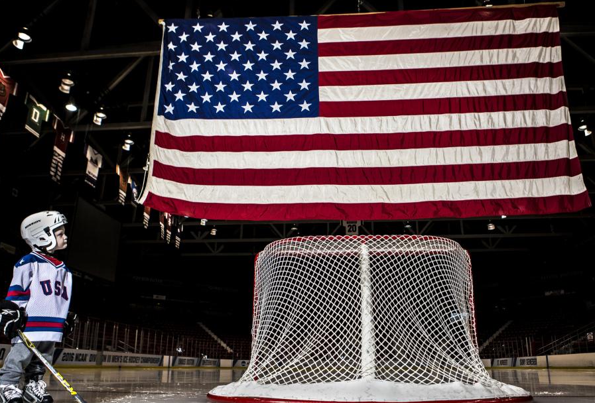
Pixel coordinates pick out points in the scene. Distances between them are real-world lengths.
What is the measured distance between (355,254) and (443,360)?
4.61 ft

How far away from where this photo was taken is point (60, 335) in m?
3.57

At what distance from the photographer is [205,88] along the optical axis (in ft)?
17.9

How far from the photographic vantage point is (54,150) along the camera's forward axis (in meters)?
10.2

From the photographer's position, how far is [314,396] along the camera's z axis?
3.77 meters

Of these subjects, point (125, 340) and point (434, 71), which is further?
point (125, 340)

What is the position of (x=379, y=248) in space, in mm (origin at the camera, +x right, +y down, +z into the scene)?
(866, 504, 4780)

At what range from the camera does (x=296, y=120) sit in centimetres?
519

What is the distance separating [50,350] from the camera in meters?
3.50

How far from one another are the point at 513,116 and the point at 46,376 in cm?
933

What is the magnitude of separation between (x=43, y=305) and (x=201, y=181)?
2.07 m

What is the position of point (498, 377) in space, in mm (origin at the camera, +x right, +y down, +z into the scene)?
(5510, 4829, 12231)

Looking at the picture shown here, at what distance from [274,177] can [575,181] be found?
3.20 m

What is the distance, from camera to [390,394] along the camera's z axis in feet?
12.1

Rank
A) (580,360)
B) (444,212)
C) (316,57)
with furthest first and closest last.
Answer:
(580,360), (316,57), (444,212)

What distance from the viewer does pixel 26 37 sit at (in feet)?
27.2

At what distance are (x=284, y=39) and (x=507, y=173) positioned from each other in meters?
3.08

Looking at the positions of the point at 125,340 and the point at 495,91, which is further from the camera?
the point at 125,340

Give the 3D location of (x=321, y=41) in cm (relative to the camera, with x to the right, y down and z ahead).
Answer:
(29, -197, 560)

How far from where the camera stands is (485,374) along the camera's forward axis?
14.2 feet

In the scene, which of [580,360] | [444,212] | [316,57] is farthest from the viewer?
[580,360]

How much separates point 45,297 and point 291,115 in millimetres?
3069
